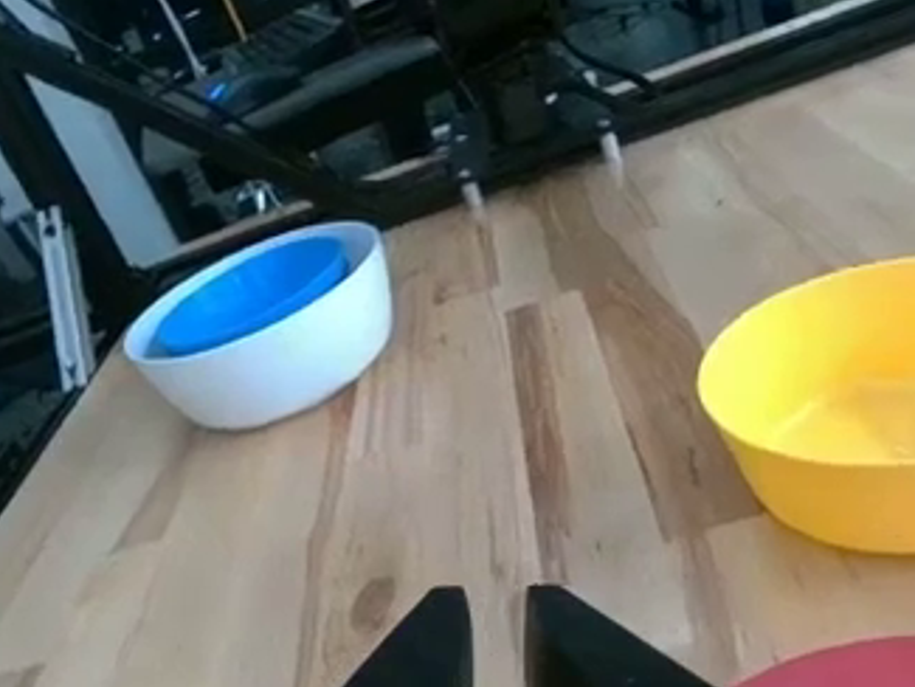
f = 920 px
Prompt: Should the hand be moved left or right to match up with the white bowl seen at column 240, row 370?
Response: Left.

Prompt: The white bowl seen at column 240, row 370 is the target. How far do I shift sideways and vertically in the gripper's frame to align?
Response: Left 0.110 metres, then down 0.068 metres.

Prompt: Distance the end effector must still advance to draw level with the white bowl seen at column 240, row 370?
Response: Approximately 0.374 metres.

